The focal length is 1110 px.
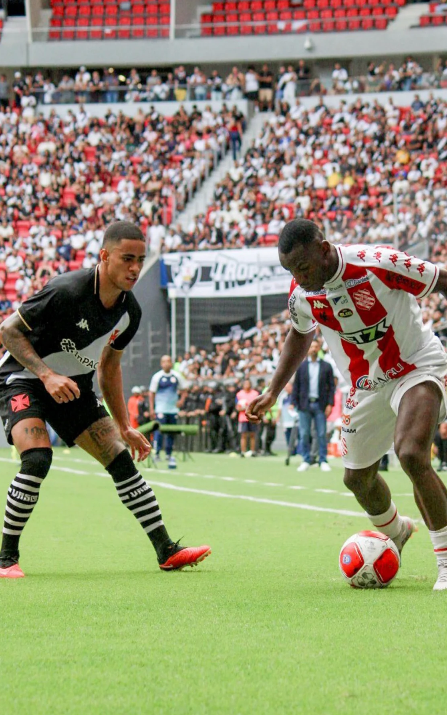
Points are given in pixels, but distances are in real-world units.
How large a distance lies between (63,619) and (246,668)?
1.39m

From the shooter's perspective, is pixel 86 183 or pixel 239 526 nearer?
pixel 239 526

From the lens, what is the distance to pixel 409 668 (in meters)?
3.80

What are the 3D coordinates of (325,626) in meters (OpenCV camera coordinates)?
(0.43, 1.14, 4.69)

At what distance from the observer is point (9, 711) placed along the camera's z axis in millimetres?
3275

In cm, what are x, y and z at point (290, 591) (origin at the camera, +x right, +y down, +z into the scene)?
(35, 123, 584)

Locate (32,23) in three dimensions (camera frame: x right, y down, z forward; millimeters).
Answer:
(-8613, -15079, 50079)

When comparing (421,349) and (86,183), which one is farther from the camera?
(86,183)

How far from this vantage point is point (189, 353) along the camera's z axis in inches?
1255

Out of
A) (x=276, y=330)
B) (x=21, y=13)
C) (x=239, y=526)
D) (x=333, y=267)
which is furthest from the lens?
(x=21, y=13)

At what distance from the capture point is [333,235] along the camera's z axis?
24.6m

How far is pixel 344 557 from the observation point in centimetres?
615

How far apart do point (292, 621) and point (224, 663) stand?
0.95 metres

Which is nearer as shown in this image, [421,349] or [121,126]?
[421,349]

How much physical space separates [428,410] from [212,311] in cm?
2702

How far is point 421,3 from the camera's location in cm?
4759

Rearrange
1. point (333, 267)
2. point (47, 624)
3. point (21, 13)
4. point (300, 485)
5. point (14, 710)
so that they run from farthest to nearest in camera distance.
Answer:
point (21, 13)
point (300, 485)
point (333, 267)
point (47, 624)
point (14, 710)

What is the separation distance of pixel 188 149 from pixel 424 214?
21.6m

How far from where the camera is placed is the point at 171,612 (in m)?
5.15

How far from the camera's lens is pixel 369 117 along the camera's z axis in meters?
38.4

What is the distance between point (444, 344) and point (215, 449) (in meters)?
8.99

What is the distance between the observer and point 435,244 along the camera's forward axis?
69.4ft

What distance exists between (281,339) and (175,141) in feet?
51.7
